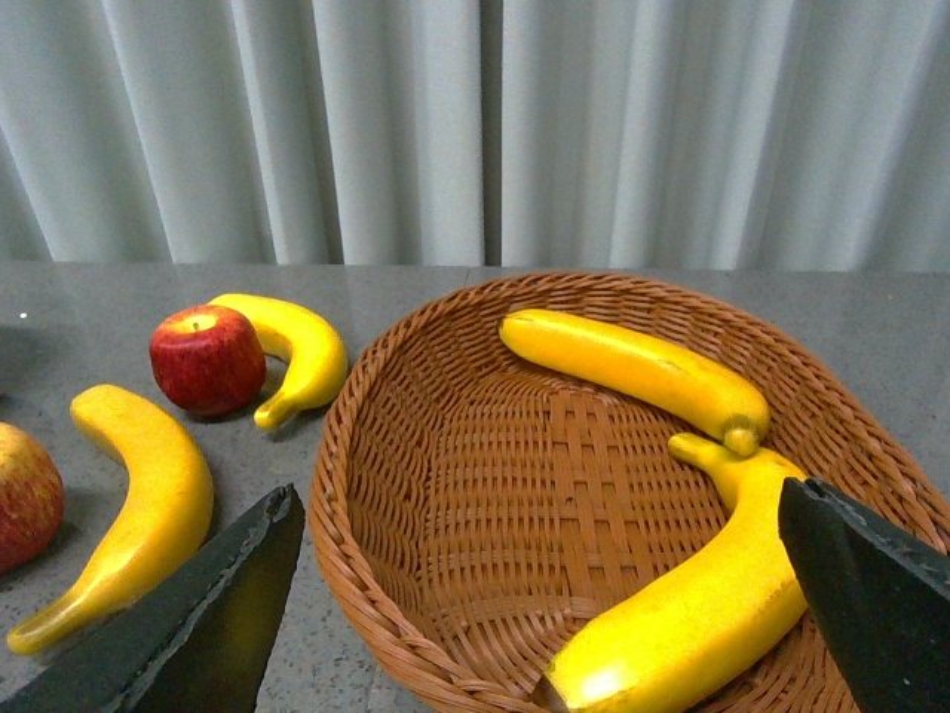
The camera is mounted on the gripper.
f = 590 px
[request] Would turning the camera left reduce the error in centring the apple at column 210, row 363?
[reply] yes
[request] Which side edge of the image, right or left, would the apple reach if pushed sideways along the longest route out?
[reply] right
